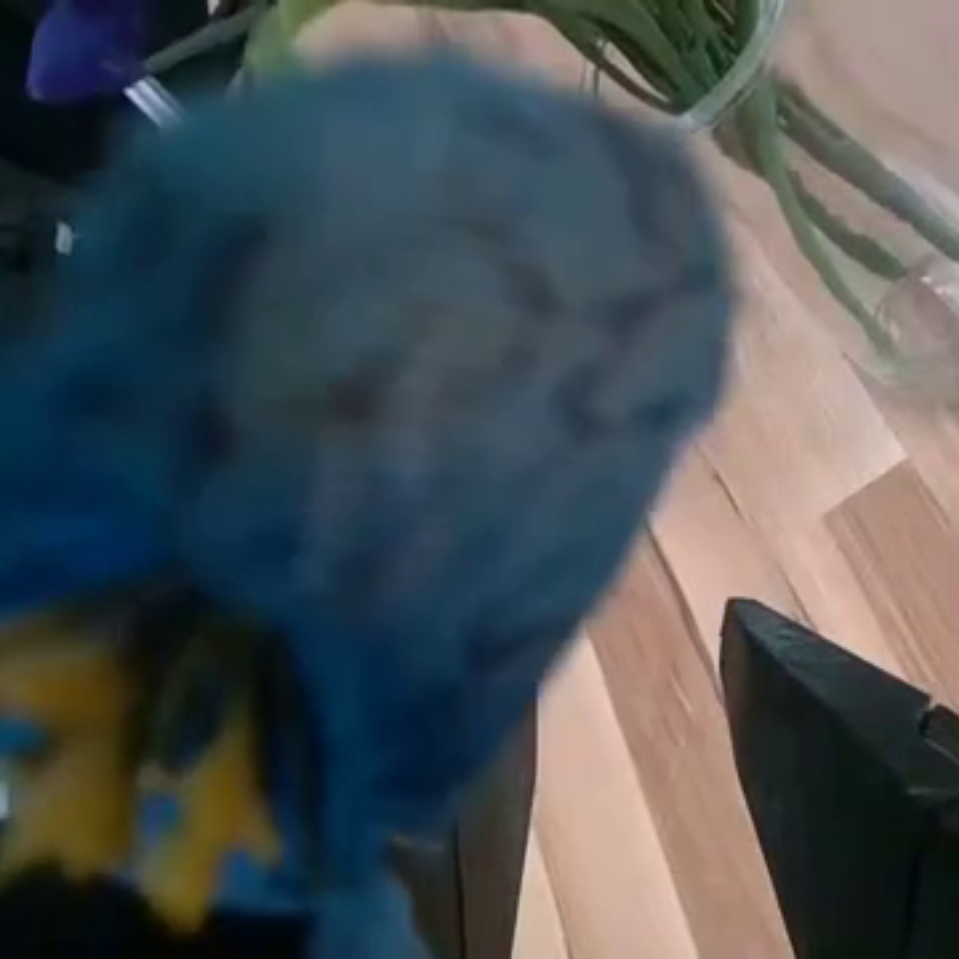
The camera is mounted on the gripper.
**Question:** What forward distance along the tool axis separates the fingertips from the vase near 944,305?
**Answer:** 166 mm.

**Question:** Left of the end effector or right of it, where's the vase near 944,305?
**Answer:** Right.

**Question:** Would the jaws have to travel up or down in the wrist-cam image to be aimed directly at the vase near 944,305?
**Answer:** Up.

